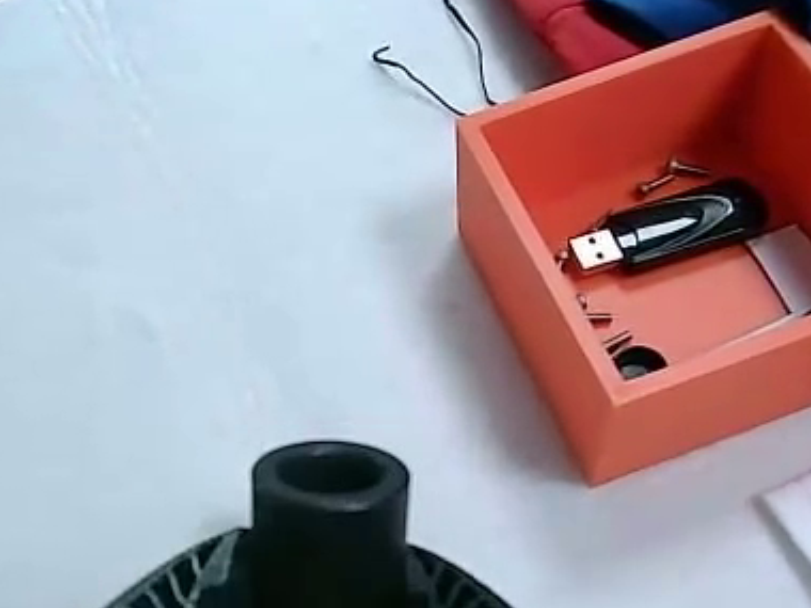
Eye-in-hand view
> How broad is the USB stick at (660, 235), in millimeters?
19 millimetres
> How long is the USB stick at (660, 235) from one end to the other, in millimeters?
60 millimetres
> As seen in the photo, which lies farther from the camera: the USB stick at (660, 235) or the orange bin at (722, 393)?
the USB stick
